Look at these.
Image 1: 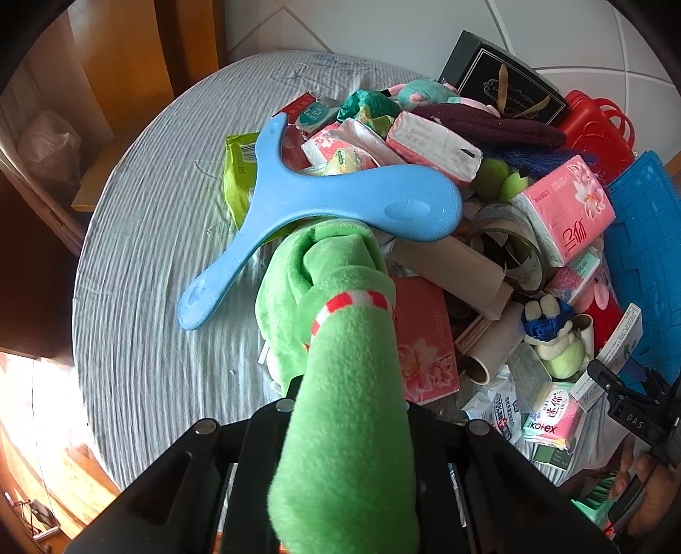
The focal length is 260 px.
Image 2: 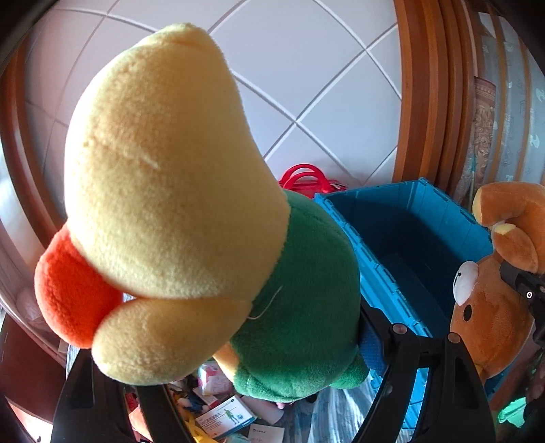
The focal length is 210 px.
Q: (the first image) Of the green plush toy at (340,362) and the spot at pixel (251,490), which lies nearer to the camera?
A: Should be the spot at pixel (251,490).
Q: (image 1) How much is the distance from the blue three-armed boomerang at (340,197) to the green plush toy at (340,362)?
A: Roughly 3.9 inches in a straight line.
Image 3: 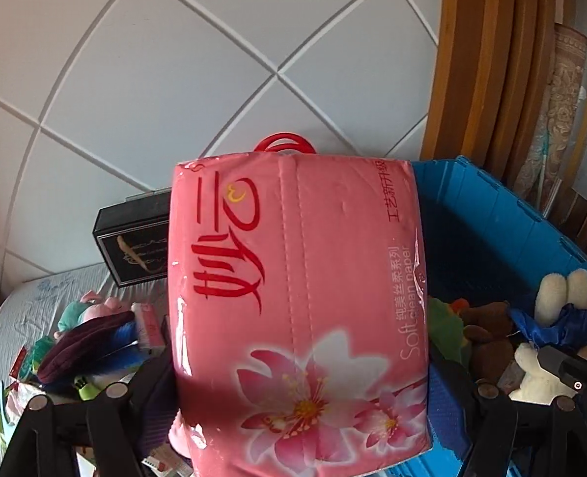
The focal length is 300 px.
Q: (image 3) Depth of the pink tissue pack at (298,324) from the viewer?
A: It's roughly 3.5 inches from the lens.
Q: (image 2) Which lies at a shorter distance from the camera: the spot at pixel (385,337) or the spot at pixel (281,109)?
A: That would be the spot at pixel (385,337).
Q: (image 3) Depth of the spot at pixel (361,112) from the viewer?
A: 29.1 inches.
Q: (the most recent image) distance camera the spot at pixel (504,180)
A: Depth: 35.3 inches.
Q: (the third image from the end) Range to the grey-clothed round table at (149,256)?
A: The grey-clothed round table at (149,256) sits about 9.4 inches away.
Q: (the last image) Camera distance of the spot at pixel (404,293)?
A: That's 3.7 inches.
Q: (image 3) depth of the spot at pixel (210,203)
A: Maybe 3.6 inches.
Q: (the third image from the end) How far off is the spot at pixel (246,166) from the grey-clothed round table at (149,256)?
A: Roughly 5.8 inches.
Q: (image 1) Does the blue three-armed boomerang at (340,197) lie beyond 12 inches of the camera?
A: no
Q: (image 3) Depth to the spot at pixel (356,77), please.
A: Looks like 26.7 inches.
